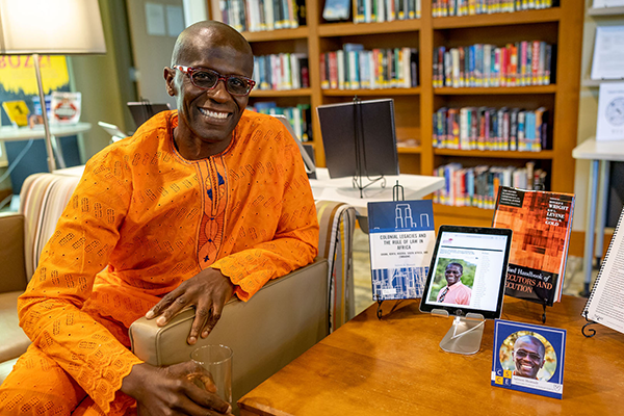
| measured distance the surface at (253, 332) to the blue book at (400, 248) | 1 foot |
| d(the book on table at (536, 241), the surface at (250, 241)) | 2 feet |
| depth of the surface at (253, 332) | 6 feet |
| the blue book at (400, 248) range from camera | 6 feet |
